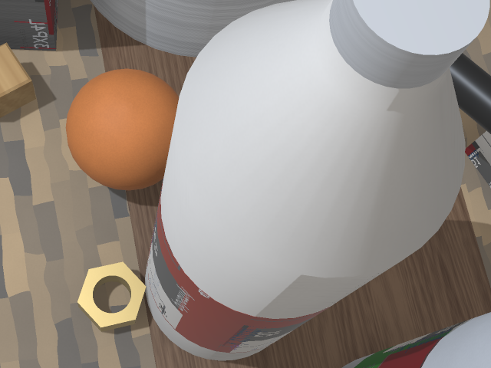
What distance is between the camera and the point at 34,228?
448 millimetres

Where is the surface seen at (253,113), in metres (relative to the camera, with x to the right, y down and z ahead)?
(0.002, -0.018, 0.201)

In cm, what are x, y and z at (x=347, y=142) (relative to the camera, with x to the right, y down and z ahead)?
(2.4, -1.0, 18.9)

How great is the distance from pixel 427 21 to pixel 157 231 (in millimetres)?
186

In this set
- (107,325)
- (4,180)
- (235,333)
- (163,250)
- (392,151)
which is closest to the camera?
(392,151)

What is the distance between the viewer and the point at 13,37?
464mm

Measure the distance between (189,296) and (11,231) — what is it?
0.550 ft

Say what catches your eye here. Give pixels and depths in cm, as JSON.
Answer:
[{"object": "nut", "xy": [102, 277], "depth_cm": 42.8}]

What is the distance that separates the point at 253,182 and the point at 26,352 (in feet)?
0.870

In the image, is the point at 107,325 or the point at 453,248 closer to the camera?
the point at 107,325

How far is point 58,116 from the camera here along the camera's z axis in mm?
470

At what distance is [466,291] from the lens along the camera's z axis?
0.476 m

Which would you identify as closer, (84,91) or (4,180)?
(84,91)

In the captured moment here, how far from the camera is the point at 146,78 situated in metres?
0.421

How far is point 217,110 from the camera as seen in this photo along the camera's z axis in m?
0.213

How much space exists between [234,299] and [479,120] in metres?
0.179

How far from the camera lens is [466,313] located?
47.2 centimetres

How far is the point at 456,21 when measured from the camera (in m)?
0.162
